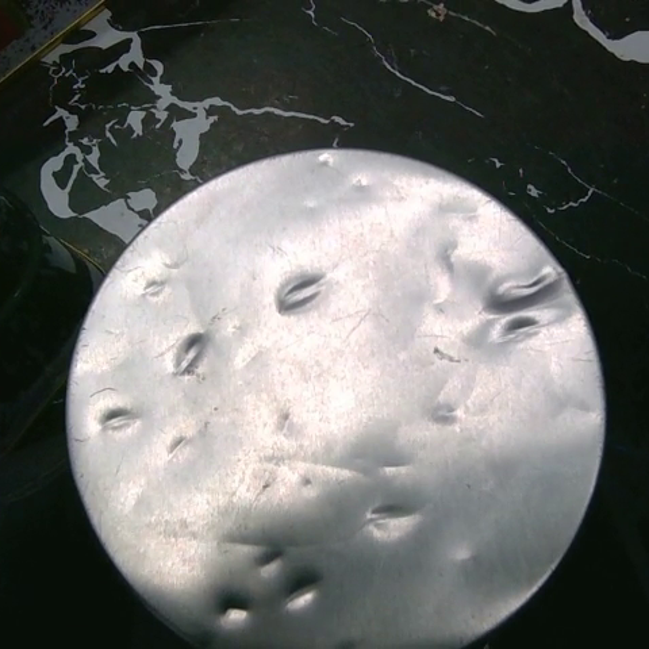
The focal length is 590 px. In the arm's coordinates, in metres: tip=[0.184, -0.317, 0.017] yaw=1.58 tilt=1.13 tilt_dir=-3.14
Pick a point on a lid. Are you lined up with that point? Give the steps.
Lid: pixel (335, 398)
Going straight down, the gripper lands at: (338, 399)
Offset right in the image: about 0.000 m
Offset up in the image: about -0.010 m
Image right, in the arm's axes = (cos(yaw), sin(yaw)) = (cos(1.58), sin(1.58)) = (-0.009, 1.000)
Image up, in the arm's axes = (-sin(yaw), cos(yaw)) = (-1.000, -0.009)
Move = offset right * image right + offset up * image up = 0.000 * (-0.009, 1.000) + (-0.010) * (-1.000, -0.009) = (0.010, 0.000) m
Target = tip + move = (0.184, -0.317) + (0.010, 0.000) = (0.194, -0.317) m
Length of the move = sqrt(0.010^2 + 0.000^2) = 0.010 m
Lined up (within 0.02 m)? 0.010 < 0.02, so yes
